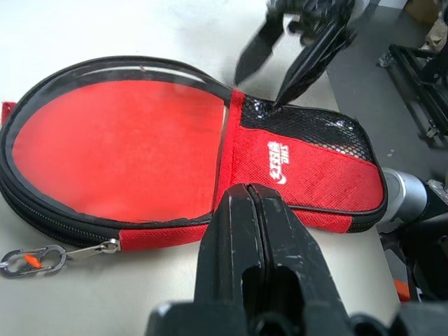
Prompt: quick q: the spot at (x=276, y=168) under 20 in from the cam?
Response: yep

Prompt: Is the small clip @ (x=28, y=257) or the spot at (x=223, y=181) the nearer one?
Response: the small clip @ (x=28, y=257)

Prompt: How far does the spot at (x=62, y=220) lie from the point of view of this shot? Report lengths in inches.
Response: 6.0 in

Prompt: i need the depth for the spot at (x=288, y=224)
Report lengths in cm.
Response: 7.0 cm

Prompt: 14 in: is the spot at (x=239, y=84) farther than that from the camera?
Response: nope

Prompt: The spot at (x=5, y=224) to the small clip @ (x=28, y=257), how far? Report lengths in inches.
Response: 1.2 in

